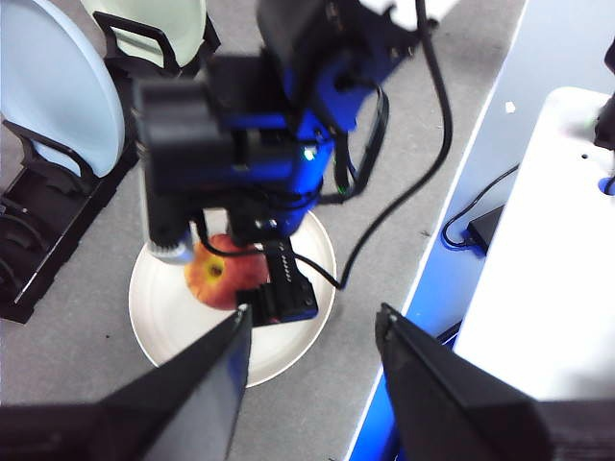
Suppose a check flags an error unless the apple located at (214, 278) sits left of the gripper from the camera's view. Would the check pass? Answer: Yes.
Suppose the picture is rotated 270 degrees counterclockwise. Is the apple located at (214, 278) then in the bottom or top half? Answer: Top.
